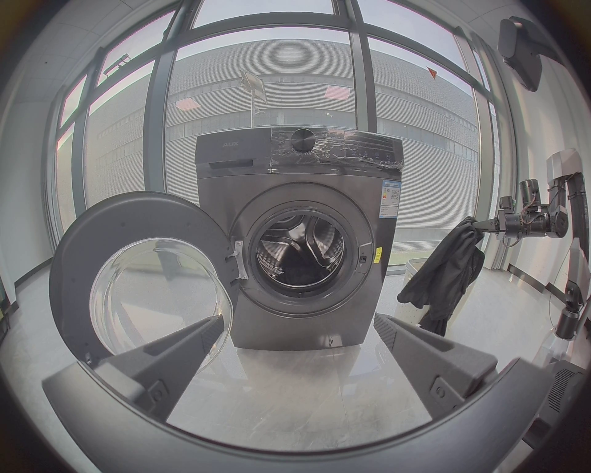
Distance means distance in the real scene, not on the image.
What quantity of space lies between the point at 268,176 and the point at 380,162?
30.4 centimetres

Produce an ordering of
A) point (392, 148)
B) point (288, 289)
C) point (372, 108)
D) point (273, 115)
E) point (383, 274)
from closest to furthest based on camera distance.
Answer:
point (392, 148) < point (383, 274) < point (288, 289) < point (372, 108) < point (273, 115)

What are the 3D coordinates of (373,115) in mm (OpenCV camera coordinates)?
(478, -735, 768)

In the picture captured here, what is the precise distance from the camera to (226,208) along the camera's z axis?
420 mm

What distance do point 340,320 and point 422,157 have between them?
1.305 m

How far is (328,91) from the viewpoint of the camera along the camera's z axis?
0.852m

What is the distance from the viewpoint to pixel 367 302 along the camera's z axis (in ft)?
1.764

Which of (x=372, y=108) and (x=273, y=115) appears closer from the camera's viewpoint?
(x=372, y=108)

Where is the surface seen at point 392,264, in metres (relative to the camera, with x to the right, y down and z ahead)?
(0.851, 0.247, 1.252)

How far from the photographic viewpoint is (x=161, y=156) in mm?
907

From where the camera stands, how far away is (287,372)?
1.733 ft

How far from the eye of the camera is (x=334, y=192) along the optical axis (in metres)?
0.416

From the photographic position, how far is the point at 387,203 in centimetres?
42.4

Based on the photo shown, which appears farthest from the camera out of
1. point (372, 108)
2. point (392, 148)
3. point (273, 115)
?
point (273, 115)

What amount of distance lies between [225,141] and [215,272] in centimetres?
34.3

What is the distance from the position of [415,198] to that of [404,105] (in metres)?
0.707

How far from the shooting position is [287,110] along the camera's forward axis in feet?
2.928

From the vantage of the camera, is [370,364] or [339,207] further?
[370,364]

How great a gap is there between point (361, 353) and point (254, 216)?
74.3cm

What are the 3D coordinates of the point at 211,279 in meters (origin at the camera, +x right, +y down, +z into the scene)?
(-0.181, 0.093, 0.314)

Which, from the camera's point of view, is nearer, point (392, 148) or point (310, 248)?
point (392, 148)

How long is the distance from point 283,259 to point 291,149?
52.6cm

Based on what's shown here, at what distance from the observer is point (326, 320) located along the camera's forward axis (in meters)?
0.558
